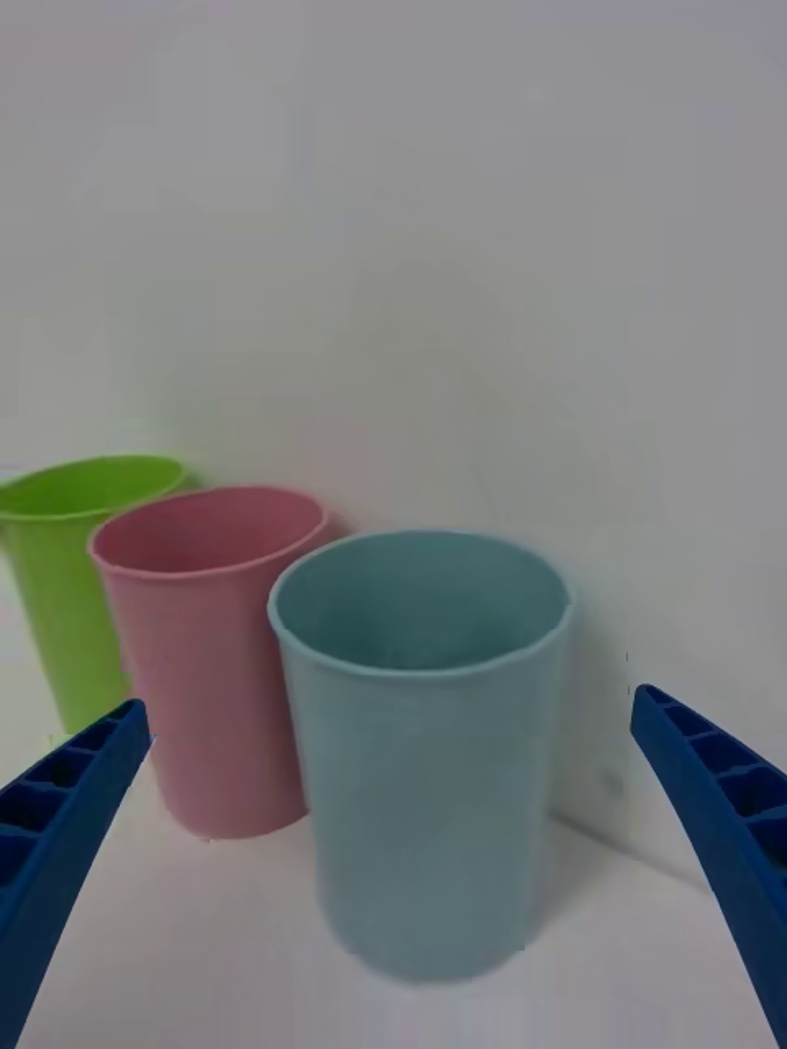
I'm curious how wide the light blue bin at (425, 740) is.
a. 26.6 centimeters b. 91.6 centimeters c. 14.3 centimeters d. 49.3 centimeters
c
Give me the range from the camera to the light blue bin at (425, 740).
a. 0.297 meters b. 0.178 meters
a
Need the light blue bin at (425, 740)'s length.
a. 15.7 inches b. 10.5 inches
b
